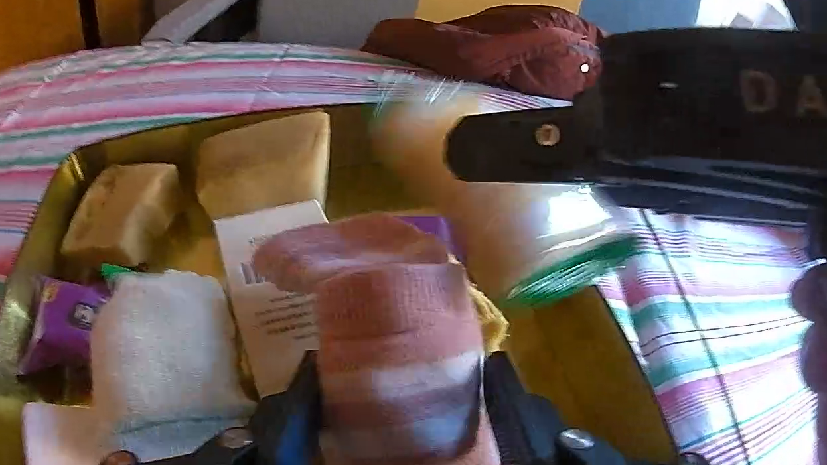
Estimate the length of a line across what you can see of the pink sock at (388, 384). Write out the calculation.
Real size ~ 4.3 cm
Edges: (323, 407), (482, 351)
Size in the image = sqrt((482 - 323)**2 + (407 - 351)**2) = 169 px
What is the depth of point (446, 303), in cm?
10.1
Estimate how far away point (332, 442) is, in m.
0.10
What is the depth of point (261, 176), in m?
0.20
